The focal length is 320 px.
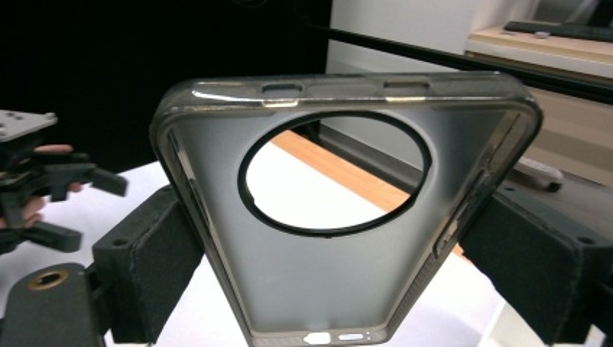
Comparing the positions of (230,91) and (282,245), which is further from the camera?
(282,245)

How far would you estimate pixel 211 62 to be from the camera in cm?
119.8

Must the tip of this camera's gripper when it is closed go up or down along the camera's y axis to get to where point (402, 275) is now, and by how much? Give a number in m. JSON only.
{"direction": "down", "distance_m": 0.028}

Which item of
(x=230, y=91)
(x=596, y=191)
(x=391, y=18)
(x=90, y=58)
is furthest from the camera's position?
(x=596, y=191)

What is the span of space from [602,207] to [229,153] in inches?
78.96

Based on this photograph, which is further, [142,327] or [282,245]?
[282,245]

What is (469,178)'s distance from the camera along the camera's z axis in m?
0.072

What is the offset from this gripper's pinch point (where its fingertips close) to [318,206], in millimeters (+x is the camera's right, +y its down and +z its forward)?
(12, 47, 400)

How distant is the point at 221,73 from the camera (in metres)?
1.244

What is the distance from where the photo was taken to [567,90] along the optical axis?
85.2cm

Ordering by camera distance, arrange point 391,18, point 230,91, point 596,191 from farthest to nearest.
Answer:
1. point 596,191
2. point 391,18
3. point 230,91

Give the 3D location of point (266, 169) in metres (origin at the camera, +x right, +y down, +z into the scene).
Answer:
(-0.075, -0.006, 0.602)

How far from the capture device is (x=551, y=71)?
3.560ft

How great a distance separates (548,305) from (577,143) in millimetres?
1479

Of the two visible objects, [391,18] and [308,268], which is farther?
[391,18]

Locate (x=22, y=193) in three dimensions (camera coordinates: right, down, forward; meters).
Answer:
(-0.270, 0.019, 0.297)

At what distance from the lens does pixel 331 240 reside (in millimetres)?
89

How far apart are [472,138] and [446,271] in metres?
0.398

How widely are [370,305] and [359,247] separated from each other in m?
0.053

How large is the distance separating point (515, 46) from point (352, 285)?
137.6cm

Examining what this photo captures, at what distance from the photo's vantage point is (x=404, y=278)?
0.352 ft

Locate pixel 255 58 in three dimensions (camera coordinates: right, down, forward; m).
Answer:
(-0.213, -0.482, 1.318)

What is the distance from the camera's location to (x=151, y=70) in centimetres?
105.8

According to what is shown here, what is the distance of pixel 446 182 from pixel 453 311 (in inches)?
13.88

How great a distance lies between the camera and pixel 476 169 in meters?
0.070

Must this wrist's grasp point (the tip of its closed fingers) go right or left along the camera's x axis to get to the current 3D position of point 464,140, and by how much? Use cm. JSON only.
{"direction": "right", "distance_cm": 2.4}

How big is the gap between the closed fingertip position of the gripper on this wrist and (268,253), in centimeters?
3.3
